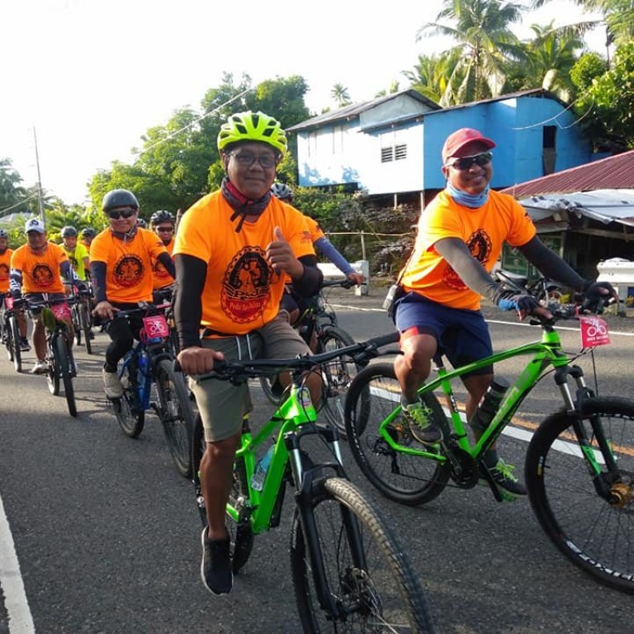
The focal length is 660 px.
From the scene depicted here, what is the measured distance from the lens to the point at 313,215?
27.2 metres

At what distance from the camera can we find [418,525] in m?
3.83

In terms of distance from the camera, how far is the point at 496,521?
12.5 ft

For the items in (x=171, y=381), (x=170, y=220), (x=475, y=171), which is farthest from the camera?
(x=170, y=220)

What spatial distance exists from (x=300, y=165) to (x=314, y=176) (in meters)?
1.14

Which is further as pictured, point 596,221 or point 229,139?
point 596,221

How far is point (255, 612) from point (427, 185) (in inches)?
1012

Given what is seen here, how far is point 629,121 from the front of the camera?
990 inches

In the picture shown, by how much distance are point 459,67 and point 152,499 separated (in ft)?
114

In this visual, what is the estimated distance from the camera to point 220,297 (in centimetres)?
314

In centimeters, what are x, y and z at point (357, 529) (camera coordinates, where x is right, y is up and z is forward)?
(14, -73, 227)

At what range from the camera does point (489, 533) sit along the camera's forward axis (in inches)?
144

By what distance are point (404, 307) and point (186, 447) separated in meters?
2.03

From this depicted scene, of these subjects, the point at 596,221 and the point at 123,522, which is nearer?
the point at 123,522

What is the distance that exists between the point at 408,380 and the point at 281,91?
40.6m

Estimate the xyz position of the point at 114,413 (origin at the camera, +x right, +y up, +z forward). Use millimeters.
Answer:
(-2034, -973, 6598)

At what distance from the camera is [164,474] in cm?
488

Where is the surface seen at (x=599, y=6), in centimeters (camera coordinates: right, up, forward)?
(1229, 1351, 2858)

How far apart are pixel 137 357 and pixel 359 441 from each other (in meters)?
2.29

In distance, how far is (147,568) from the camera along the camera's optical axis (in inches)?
138

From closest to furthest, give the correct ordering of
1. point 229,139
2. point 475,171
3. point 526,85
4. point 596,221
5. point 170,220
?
point 229,139
point 475,171
point 170,220
point 596,221
point 526,85

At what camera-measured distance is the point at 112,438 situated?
229 inches

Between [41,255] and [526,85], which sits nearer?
[41,255]
